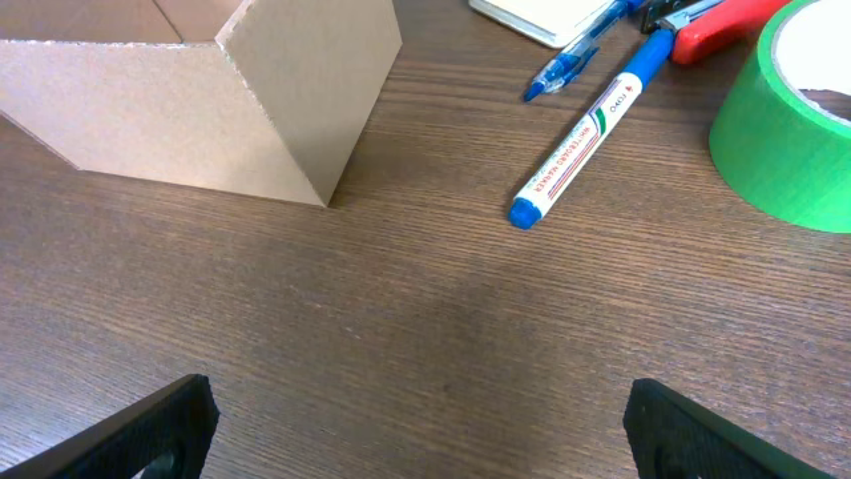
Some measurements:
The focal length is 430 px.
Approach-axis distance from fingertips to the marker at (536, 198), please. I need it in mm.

113 millimeters.

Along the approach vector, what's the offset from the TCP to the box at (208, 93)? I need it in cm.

10.8 centimeters.

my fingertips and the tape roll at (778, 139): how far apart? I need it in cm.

17.0 centimeters.

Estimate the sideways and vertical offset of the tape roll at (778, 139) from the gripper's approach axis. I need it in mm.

Right 137 millimeters, up 38 millimeters.

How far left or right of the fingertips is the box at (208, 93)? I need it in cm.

Left 8.6 centimeters.

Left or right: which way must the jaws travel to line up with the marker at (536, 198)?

Right.

